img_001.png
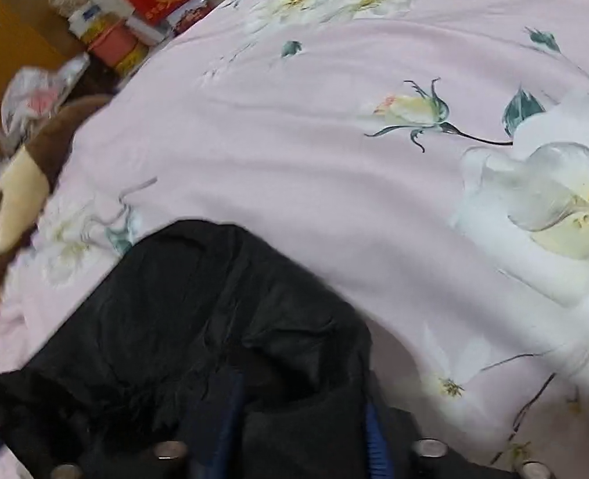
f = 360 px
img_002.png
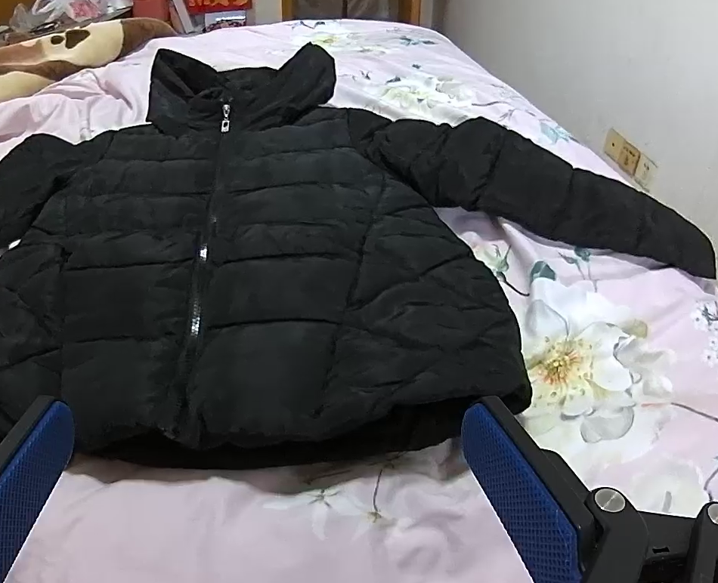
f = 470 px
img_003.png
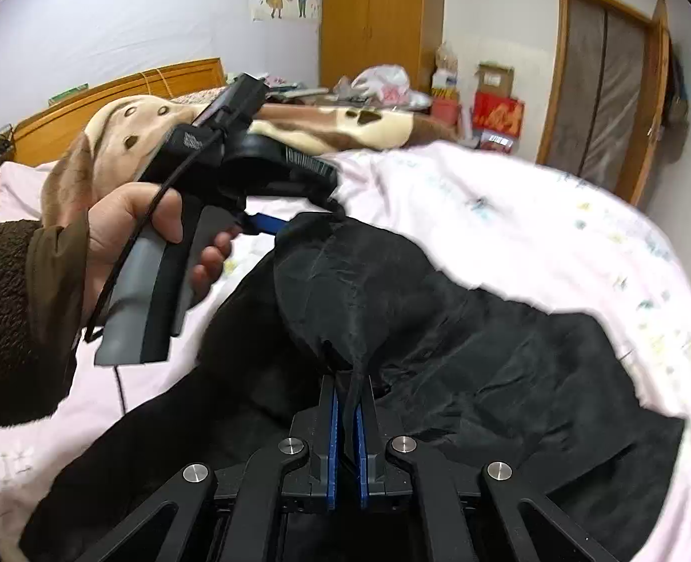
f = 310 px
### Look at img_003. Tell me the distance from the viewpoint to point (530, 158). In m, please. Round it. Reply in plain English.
Along the camera's viewing axis, point (530, 158) is 1.99 m out.

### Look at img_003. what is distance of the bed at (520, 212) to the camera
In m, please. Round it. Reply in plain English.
The camera's distance to the bed at (520, 212) comes out to 0.55 m.

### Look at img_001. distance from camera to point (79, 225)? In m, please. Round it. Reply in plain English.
Point (79, 225) lies at roughly 0.43 m from the camera.

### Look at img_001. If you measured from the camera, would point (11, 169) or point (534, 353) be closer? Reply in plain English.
Of point (534, 353) and point (11, 169), the one nearer the lens is point (534, 353).

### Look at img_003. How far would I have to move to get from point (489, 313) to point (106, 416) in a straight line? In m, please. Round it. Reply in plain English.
In the real scene, point (489, 313) and point (106, 416) are separated by 0.43 m, point to point.

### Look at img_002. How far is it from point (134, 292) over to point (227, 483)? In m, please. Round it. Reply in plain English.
As the crow flies, point (134, 292) to point (227, 483) is 0.18 m.

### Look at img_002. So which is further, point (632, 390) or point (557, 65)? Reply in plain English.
Measured from the camera, the farther of point (632, 390) and point (557, 65) is point (557, 65).

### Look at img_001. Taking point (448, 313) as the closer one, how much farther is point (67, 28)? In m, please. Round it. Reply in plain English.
The camera's distance to point (67, 28) is greater than its distance to point (448, 313) by 1.30 m.

